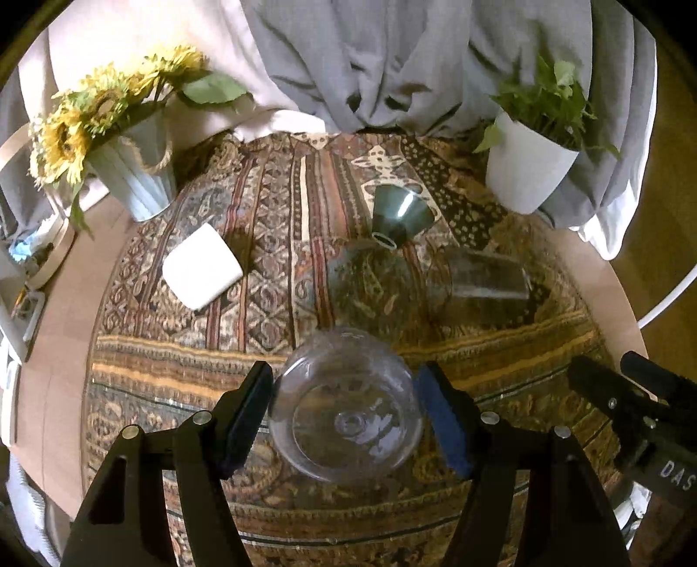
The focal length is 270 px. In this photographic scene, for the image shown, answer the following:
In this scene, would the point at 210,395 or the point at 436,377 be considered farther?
the point at 210,395

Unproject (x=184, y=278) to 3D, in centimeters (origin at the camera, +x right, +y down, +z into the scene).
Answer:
(-14.8, -1.6, 21.4)

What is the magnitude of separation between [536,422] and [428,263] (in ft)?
0.696

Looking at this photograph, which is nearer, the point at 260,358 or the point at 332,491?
the point at 332,491

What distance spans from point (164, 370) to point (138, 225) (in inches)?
10.72

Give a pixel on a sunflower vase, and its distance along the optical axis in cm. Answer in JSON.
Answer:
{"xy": [135, 175], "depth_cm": 26.2}

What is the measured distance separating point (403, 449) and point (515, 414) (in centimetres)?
18.3

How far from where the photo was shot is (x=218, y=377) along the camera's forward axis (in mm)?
215

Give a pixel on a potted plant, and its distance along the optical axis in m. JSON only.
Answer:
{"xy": [529, 170], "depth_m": 0.285}

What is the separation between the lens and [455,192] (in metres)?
0.377

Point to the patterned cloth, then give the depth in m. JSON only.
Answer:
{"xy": [262, 279], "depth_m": 0.272}

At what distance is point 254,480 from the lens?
16.8 centimetres

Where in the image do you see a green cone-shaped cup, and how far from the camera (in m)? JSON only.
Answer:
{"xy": [399, 214], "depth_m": 0.269}

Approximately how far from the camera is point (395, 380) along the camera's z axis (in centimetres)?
10.1

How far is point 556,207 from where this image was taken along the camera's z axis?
1.107 feet

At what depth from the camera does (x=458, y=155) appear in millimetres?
414

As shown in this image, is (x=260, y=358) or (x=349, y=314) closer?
(x=260, y=358)

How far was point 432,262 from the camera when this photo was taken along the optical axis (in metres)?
0.292

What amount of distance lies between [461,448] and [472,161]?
50.2cm

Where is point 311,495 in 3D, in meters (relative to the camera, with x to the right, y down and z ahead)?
(-0.026, 0.156, 0.165)

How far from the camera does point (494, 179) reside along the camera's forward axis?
355mm
